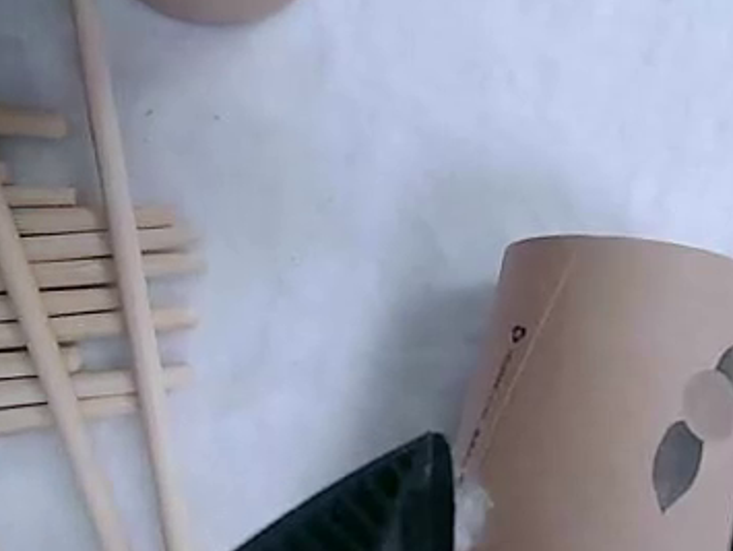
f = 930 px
* **camera depth of the point at 395,209:** 21.8 cm.
* **point-to-point distance the point at 583,13–the point at 676,510:** 12.9 cm.
* **the point at 368,89 or the point at 676,510 in front:** The point at 676,510.
* **camera-to-leaf-marked paper cup at 612,395 distance:** 14.8 cm.
* **sensor-to-point at 717,457 distance:** 14.6 cm.
* **depth reading for the point at 310,60:** 21.7 cm.
* **camera depth of the point at 273,422:** 21.5 cm.
